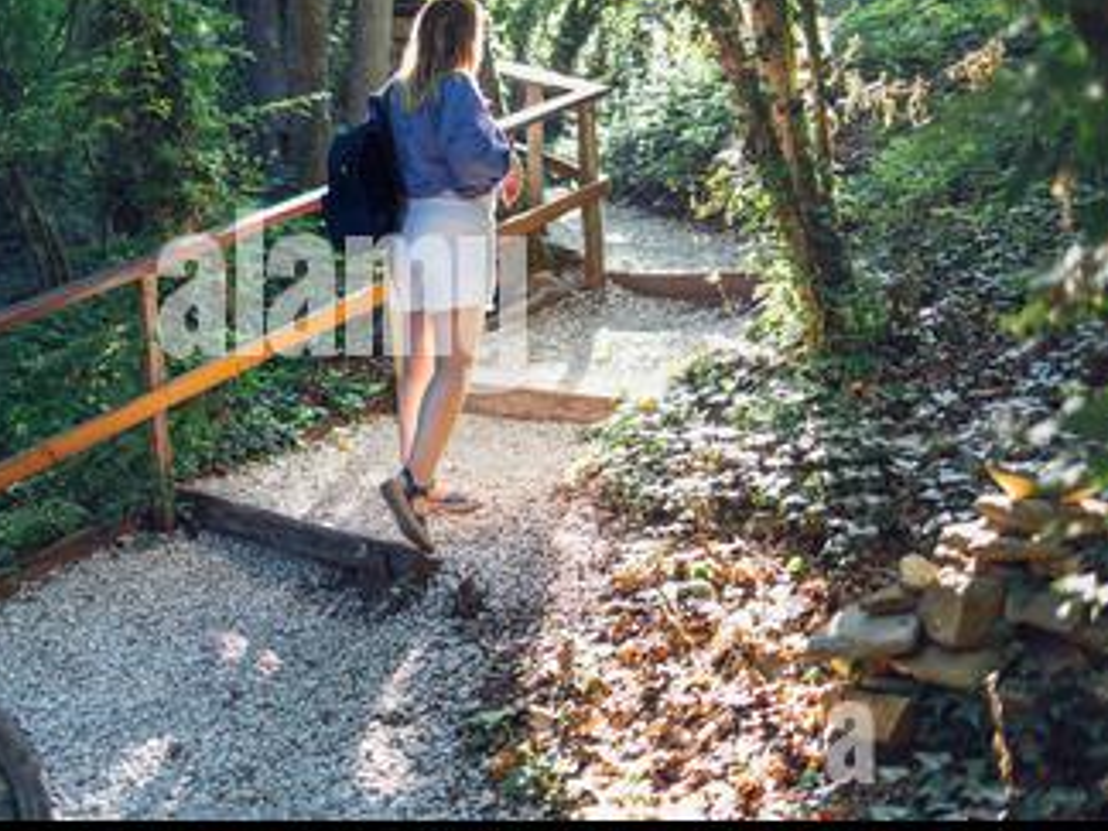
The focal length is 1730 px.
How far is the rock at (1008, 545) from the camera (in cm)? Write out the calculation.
Opposite edges: (943, 529), (1061, 559)
True size ≈ 32.6 cm
Apparent size = √((1061 − 943)² + (559 − 529)²) = 122 px
Distance from the camera = focal length × true size ÷ apparent size = 1730 × 32.6 ÷ 122 = 462.3 cm
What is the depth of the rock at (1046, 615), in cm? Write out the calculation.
Opposite edges: (1005, 604), (1087, 625)
True size ≈ 21.9 cm
Apparent size = √((1087 − 1005)² + (625 − 604)²) = 85 px
Distance from the camera = focal length × true size ÷ apparent size = 1730 × 21.9 ÷ 85 = 445.7 cm
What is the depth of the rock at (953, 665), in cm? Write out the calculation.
Opposite edges: (891, 664), (1000, 668)
True size ≈ 29.0 cm
Apparent size = √((1000 − 891)² + (668 − 664)²) = 109 px
Distance from the camera = focal length × true size ÷ apparent size = 1730 × 29.0 ÷ 109 = 460.3 cm
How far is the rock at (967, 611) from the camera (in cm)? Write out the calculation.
Opposite edges: (918, 611), (1003, 611)
True size ≈ 22.7 cm
Apparent size = 1003 − 918 = 85 px
Distance from the camera = focal length × true size ÷ apparent size = 1730 × 22.7 ÷ 85 = 462.0 cm
